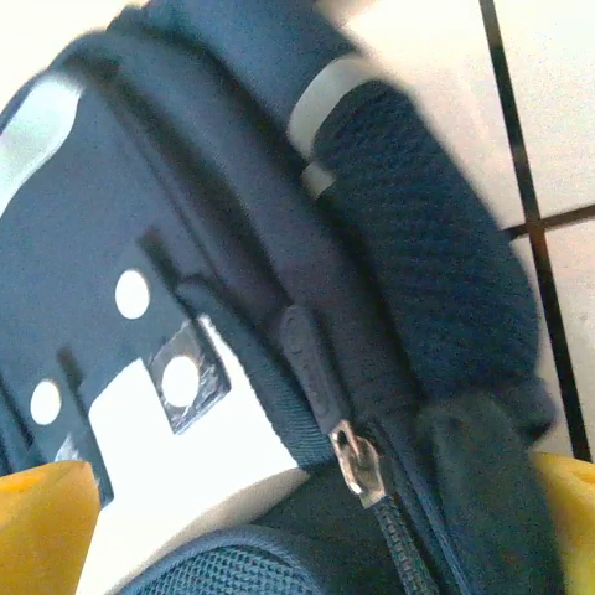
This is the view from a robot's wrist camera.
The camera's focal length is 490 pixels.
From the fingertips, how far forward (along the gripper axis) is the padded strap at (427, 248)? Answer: Still 1.5 inches.
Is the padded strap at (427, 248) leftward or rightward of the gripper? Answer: The answer is right.
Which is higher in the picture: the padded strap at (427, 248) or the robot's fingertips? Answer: The padded strap at (427, 248) is higher in the picture.
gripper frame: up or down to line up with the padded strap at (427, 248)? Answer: It's up.
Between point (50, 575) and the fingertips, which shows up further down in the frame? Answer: Point (50, 575) is further down in the frame.
